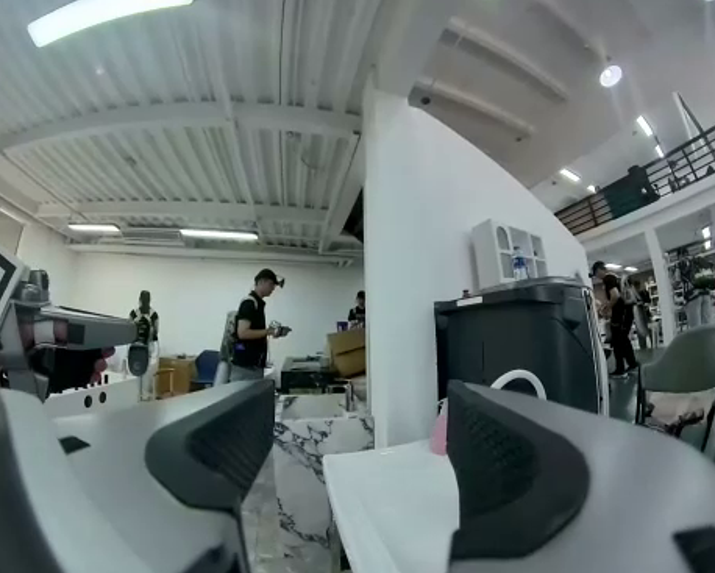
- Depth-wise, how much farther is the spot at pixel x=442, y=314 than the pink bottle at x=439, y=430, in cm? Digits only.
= 33.0
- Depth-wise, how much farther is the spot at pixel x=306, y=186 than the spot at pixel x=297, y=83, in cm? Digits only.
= 132.1
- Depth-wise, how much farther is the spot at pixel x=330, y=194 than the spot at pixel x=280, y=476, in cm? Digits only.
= 197.0
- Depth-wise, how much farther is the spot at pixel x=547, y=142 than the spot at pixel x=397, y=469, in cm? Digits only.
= 374.4
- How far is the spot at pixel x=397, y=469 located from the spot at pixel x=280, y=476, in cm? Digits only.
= 62.6
